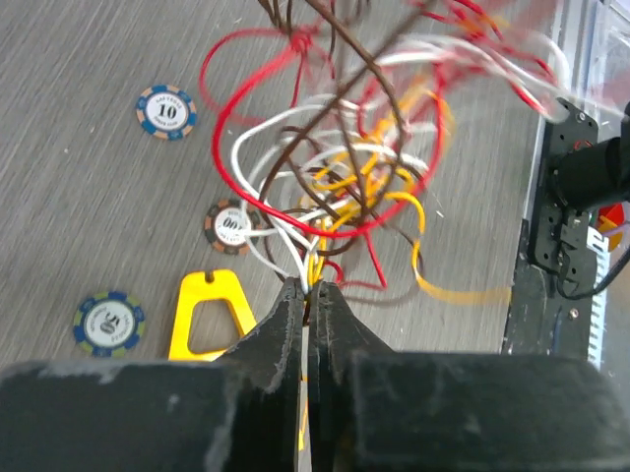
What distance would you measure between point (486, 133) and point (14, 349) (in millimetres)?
424

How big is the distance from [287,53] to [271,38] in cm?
1.7

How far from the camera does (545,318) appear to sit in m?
0.408

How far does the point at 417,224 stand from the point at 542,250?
144 mm

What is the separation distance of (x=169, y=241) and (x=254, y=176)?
75 mm

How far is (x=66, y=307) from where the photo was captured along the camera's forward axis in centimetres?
25.6

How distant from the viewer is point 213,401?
0.032 meters

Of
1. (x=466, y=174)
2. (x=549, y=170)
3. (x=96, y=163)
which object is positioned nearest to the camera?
(x=96, y=163)

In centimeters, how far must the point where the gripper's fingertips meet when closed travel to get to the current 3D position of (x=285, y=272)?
14.2

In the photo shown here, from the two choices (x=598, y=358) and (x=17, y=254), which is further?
(x=598, y=358)

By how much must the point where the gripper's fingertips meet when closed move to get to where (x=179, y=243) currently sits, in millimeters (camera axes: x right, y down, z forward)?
(-90, -14, 140)

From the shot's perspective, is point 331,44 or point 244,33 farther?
point 331,44

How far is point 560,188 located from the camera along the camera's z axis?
0.428m

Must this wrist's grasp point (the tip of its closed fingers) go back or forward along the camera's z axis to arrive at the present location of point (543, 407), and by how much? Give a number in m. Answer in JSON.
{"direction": "back", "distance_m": 0.117}

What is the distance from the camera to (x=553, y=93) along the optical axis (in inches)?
18.75

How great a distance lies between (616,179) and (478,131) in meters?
0.129

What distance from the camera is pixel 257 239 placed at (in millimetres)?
309

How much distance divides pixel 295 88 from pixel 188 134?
0.098m

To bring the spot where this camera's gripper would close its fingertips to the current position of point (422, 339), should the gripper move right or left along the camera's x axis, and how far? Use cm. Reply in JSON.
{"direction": "right", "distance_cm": 9.0}

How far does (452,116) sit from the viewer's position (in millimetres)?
410

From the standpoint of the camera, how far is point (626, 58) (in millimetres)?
546

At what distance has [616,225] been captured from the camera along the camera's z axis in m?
0.475

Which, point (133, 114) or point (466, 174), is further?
point (466, 174)

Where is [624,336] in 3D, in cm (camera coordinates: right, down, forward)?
(33.2, 10.8, 44.6)

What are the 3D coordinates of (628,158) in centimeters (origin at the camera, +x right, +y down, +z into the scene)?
(26.1, -6.4, 34.7)

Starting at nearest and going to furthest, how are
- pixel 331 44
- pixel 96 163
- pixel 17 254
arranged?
pixel 17 254 → pixel 96 163 → pixel 331 44

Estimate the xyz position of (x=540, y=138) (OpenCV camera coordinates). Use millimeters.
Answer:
(246, -106, 457)
